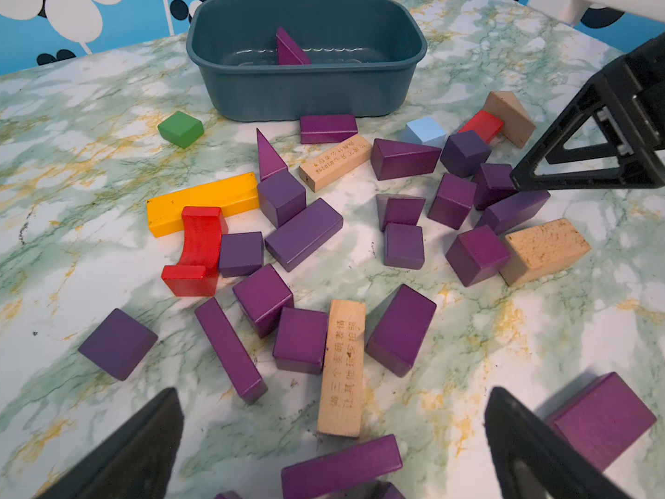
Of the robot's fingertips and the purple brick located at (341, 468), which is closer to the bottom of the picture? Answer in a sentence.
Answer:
The purple brick located at (341, 468) is closer to the bottom edge than the robot's fingertips.
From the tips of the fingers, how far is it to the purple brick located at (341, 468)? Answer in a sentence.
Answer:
Right now, the purple brick located at (341, 468) is 8.7 cm from the gripper tips.
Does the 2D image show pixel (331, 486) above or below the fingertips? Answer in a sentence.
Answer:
Pixel (331, 486) appears below the fingertips in the 2D image.
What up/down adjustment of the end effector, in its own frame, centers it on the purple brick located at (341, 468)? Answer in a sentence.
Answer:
The up/down move of the end effector in its own frame that lines it up with the purple brick located at (341, 468) is 8.3 cm down.
